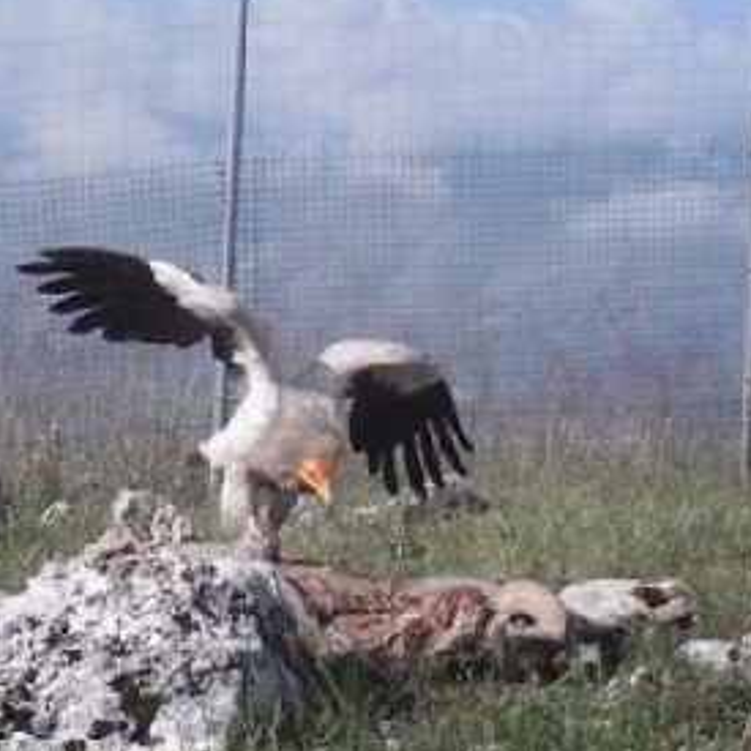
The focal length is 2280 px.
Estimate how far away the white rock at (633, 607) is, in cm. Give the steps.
Edge pixels: (562, 604), (694, 605)
Actual size ≈ 34.1 cm
Size in the image = √((694 − 562)² + (605 − 604)²) = 132 px
Distance = focal length × actual size / size in the image = 2280 × 34.1 / 132 = 589.0 cm
